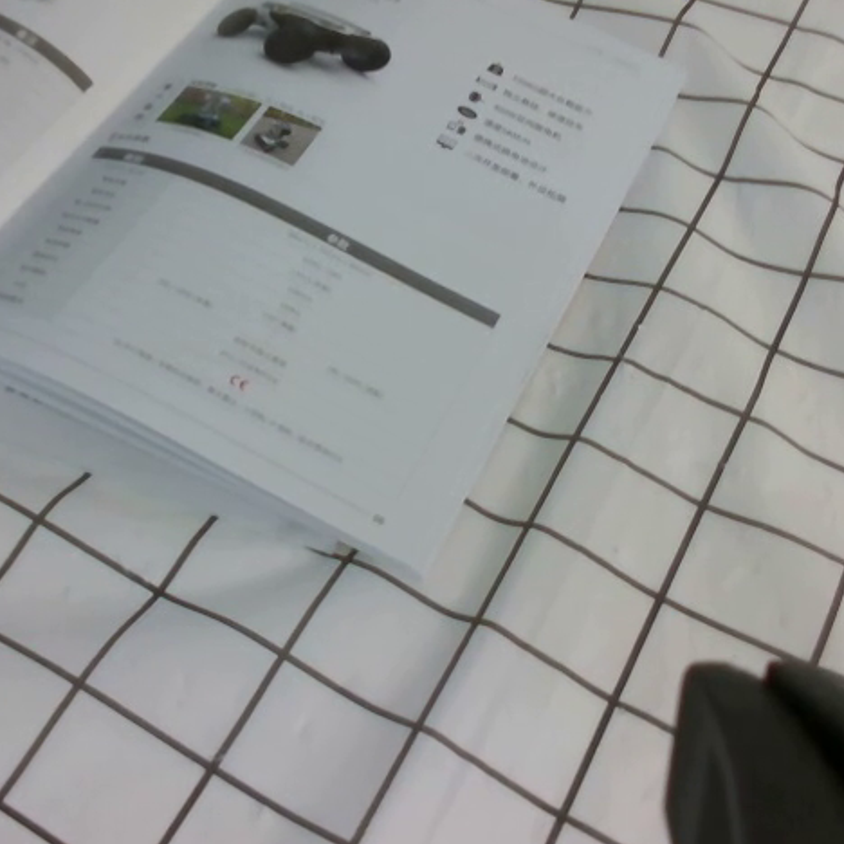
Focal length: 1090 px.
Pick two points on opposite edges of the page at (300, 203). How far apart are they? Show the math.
True size ≈ 20.2 cm
Edge pixels: (123, 109), (548, 335)
Size in the image = sqrt((548 - 123)^2 + (335 - 109)^2) = 481 px
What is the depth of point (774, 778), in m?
0.091
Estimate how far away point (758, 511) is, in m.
0.367
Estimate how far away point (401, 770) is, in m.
0.320
